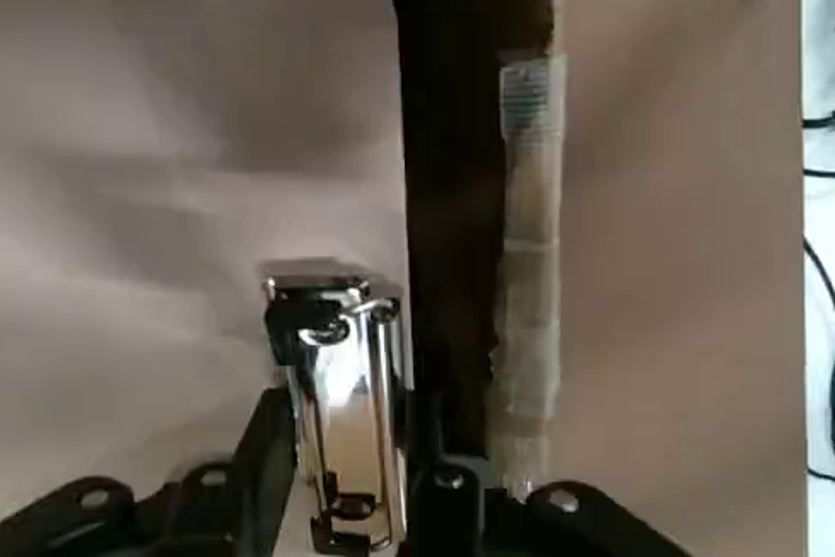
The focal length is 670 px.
(1) Longest visible extent of the metal clip, in mm? No need to be exact.
Solution: 61
(2) How wide do my fingers need to spread to hold the metal clip, in mm? No need to be exact.
Solution: 23
(3) What's the distance to the metal clip from the camera position, in mm? No need to be exact.
Solution: 136
